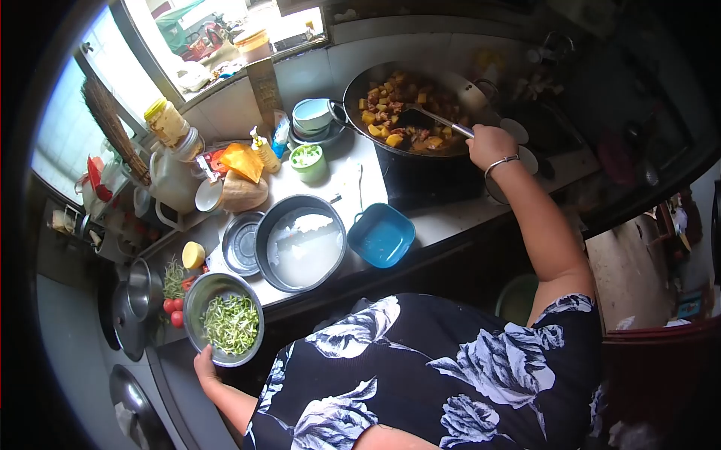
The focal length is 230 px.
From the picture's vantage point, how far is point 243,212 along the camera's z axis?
65.6 centimetres

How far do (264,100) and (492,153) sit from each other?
67.6 cm

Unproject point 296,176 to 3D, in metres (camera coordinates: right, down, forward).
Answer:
(-0.272, -0.186, 0.721)

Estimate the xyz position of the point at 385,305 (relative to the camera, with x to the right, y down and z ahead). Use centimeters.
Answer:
(1.0, 10.1, 31.1)

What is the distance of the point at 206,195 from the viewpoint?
638mm

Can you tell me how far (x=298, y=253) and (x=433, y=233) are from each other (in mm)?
371

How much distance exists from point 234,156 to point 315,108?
0.982 ft

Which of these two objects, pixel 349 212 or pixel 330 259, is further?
pixel 349 212

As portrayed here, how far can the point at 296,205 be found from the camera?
0.571m

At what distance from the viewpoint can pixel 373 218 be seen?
2.082 feet

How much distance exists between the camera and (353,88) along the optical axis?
518mm

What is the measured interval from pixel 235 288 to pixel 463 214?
0.651m

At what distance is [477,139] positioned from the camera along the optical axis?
35.2cm

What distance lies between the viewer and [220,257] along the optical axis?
2.049ft

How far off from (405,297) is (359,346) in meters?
0.100

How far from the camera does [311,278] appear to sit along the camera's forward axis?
548 millimetres

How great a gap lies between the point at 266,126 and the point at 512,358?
0.879 m

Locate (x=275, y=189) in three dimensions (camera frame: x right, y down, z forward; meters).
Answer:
(-0.341, -0.142, 0.708)

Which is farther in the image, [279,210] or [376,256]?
[376,256]

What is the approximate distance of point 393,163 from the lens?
2.008 feet
